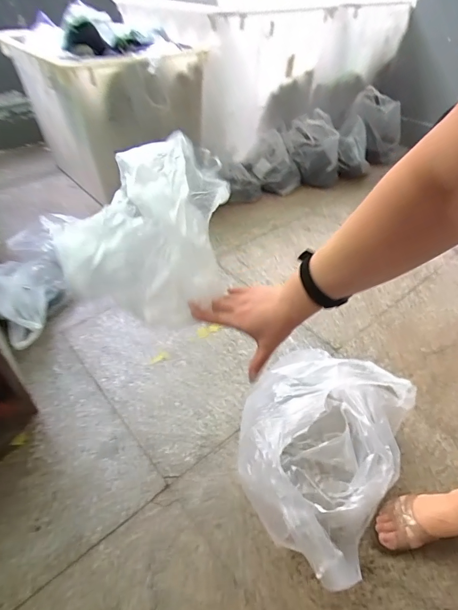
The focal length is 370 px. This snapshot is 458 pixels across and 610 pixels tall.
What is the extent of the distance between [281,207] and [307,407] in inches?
47.17

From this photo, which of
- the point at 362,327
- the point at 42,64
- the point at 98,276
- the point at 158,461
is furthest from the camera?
the point at 42,64

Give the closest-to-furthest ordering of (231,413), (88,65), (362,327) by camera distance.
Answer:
1. (231,413)
2. (362,327)
3. (88,65)

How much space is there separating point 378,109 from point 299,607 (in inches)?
86.17

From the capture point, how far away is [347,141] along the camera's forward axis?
1876mm

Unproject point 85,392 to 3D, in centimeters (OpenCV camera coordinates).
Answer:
(-39.1, 23.7, 100.7)

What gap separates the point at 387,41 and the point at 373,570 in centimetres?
266.5

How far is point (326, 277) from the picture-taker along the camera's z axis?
1.394ft

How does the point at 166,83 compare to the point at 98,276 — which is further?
the point at 166,83

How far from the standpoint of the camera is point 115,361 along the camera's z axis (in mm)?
1094

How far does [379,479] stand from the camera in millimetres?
753

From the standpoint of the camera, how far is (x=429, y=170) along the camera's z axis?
318mm

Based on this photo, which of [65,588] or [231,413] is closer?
[65,588]

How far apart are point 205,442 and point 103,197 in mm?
1387

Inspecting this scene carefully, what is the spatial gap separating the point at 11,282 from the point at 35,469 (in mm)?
579

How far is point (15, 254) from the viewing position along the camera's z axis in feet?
4.820

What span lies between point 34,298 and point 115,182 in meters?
0.888

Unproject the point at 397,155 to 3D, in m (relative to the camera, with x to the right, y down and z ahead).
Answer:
(1.010, -0.901, 2.221)

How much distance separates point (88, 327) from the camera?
119.0 cm

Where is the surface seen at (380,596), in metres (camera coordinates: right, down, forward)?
(0.282, 0.543, 0.688)

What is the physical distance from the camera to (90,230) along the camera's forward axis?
52.6 centimetres

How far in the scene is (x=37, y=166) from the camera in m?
2.301

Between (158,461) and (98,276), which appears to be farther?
(158,461)
